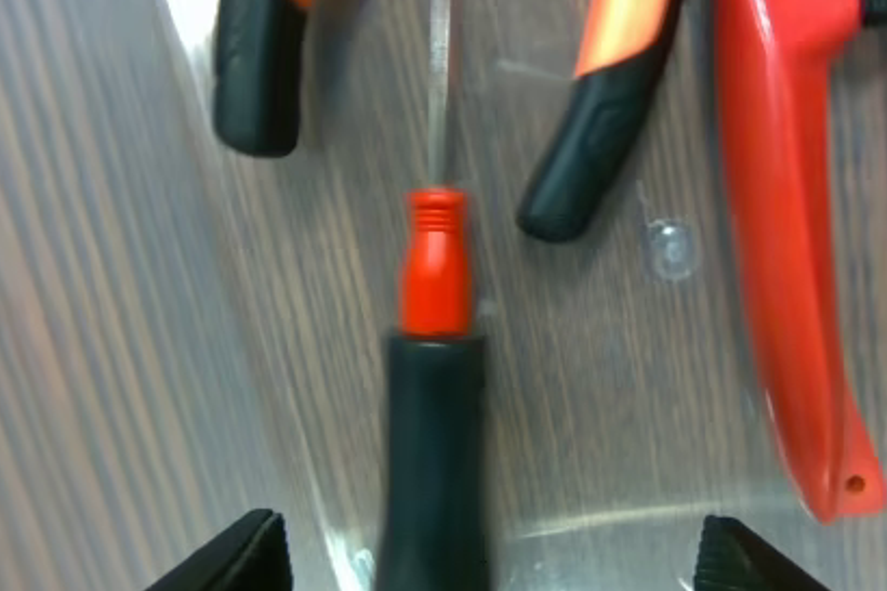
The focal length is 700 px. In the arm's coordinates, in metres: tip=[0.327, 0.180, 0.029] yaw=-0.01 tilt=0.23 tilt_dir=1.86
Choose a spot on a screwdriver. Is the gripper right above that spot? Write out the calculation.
Screwdriver: pixel (433, 587)
Going straight down, the gripper lands at: (505, 427)
Offset right in the image ≈ -0.011 m
Offset up in the image ≈ -0.020 m
Image right, in the arm's axes = (cos(yaw), sin(yaw)) = (cos(-0.01), sin(-0.01)) = (1.000, -0.010)
Image up, in the arm's axes = (-sin(yaw), cos(yaw)) = (0.010, 1.000)
Move = offset right · image right + offset up · image up = -0.011 · (1.000, -0.010) + (-0.020) · (0.010, 1.000) = (-0.011, -0.020) m
New position = tip + move = (0.327, 0.180) + (-0.011, -0.020) = (0.316, 0.160) m
Length of the move = √((-0.011)² + (-0.020)²) = 0.023 m
Lined up (within 0.02 m)? 0.023 ≥ 0.02, so no
